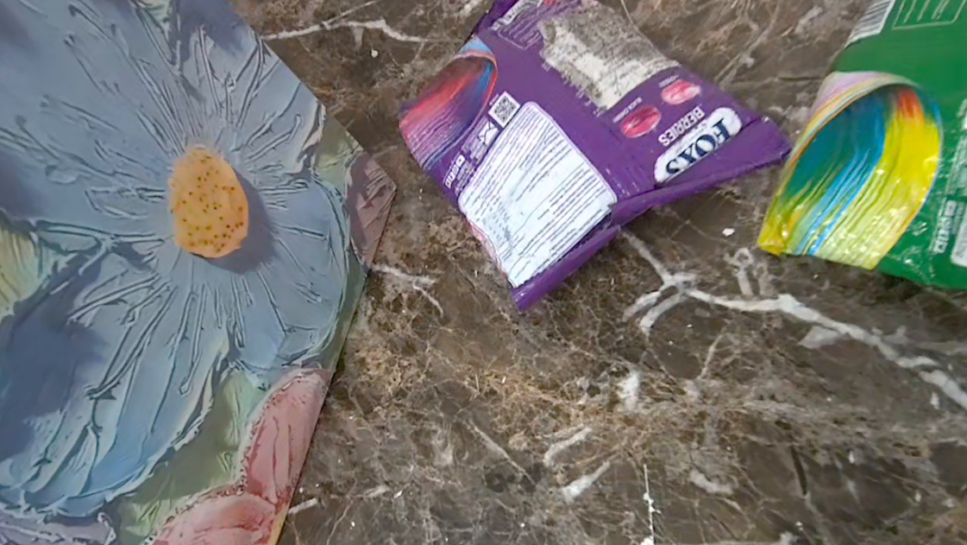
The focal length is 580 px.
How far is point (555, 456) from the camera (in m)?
0.25
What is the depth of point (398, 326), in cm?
29.9
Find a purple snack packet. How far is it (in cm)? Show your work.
Location: (560, 128)
Opposite edges: (457, 205), (669, 58)
Apparent span = √((669 - 457)² + (205 - 58)²) = 258 px
True span ≈ 11.3 cm
Distance from the camera = focal length · true span / apparent span = 580 · 11.3 / 258 = 25.4 cm
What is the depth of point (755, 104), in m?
0.27
